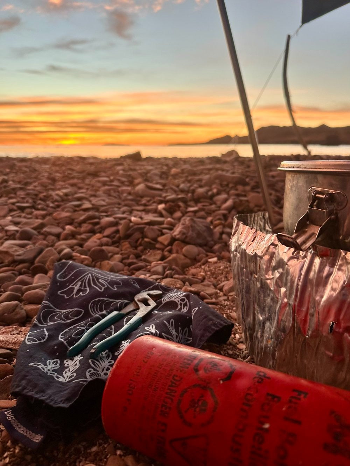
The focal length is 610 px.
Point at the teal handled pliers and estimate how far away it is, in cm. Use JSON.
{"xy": [113, 318], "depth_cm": 68.8}
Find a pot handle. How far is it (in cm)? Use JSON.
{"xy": [315, 218], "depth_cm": 61.8}
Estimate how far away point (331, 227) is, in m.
0.599
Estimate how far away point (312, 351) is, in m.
0.590
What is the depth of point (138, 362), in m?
0.559
